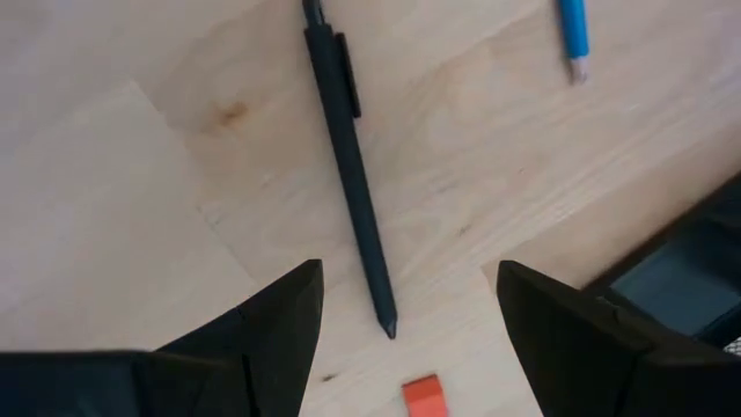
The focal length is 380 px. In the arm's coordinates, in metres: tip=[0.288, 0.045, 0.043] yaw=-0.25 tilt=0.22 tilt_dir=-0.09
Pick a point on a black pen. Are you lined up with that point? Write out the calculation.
Black pen: at (349, 152)
Spot straight below the gripper: (372, 216)
Error right in the image: about -0.009 m
Error up in the image: about 0.027 m
Image right, in the arm's axes = (cos(yaw), sin(yaw)) = (cos(-0.25), sin(-0.25)) = (0.969, -0.247)
Image up, in the arm's axes = (-sin(yaw), cos(yaw)) = (0.247, 0.969)
Move = error right * image right + error up * image up = -0.009 * (0.969, -0.247) + 0.027 * (0.247, 0.969) = (-0.002, 0.028) m
Target = tip + move = (0.288, 0.045) + (-0.002, 0.028) = (0.286, 0.073) m
Distance to move = sqrt((-0.002)^2 + 0.028^2) = 0.028 m
Lined up (within 0.02 m)? 0.028 >= 0.02, so no
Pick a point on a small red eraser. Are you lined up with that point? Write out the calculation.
Small red eraser: at (423, 397)
Spot straight below the gripper: (372, 216)
Error right in the image: about 0.030 m
Error up in the image: about -0.108 m
Image right, in the arm's axes = (cos(yaw), sin(yaw)) = (cos(-0.25), sin(-0.25)) = (0.969, -0.247)
Image up, in the arm's axes = (-sin(yaw), cos(yaw)) = (0.247, 0.969)
Move = error right * image right + error up * image up = 0.030 * (0.969, -0.247) + (-0.108) * (0.247, 0.969) = (0.002, -0.112) m
Target = tip + move = (0.288, 0.045) + (0.002, -0.112) = (0.290, -0.067) m
Distance to move = sqrt(0.002^2 + (-0.112)^2) = 0.112 m
Lined up (within 0.02 m)? 0.112 >= 0.02, so no
